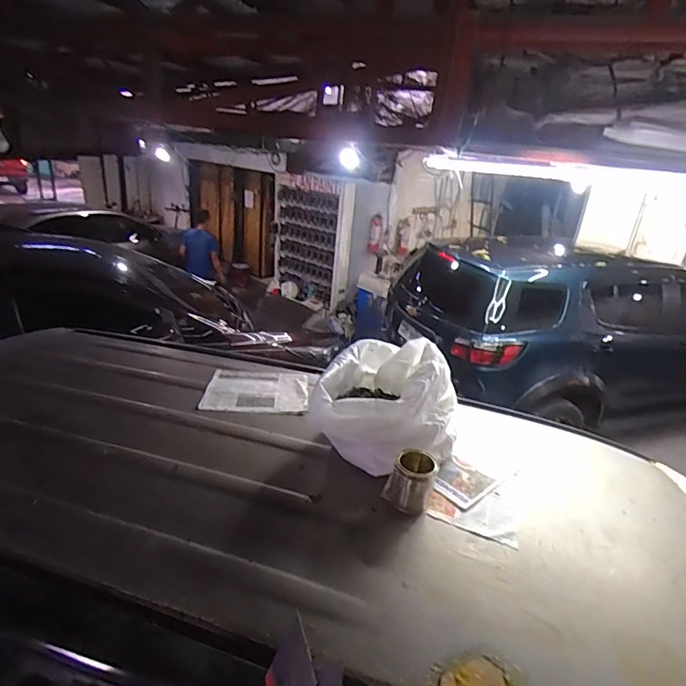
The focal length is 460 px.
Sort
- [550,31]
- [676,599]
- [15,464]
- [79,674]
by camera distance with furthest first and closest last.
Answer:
[550,31] → [15,464] → [676,599] → [79,674]

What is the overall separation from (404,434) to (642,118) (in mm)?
1243

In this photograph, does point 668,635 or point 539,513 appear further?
point 539,513

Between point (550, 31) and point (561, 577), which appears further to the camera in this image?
point (550, 31)

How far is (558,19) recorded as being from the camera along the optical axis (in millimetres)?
1621

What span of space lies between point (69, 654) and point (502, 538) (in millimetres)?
881

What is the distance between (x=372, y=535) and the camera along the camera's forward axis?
1.011m

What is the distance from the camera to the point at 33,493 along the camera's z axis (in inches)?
40.80

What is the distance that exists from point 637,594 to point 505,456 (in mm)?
464

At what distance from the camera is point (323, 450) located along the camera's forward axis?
4.372 ft

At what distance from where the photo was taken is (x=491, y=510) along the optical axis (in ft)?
3.677

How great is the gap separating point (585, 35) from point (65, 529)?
2.152m

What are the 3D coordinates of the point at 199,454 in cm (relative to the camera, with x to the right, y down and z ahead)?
(-41.6, 32.3, 134.1)

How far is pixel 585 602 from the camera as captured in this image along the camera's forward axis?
933mm

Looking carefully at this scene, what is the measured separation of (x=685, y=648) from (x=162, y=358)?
182.1 centimetres

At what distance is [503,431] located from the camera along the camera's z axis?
5.059ft

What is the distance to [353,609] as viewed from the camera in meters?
0.880

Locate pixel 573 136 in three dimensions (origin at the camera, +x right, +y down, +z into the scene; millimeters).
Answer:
(765, -685, 1538)

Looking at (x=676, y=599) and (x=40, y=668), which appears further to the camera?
(x=676, y=599)

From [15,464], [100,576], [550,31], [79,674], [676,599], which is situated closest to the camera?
[79,674]

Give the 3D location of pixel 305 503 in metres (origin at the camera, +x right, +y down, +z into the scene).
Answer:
(-0.087, 0.376, 1.083)

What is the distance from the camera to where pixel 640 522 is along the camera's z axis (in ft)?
3.967

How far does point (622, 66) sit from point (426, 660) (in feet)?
6.207
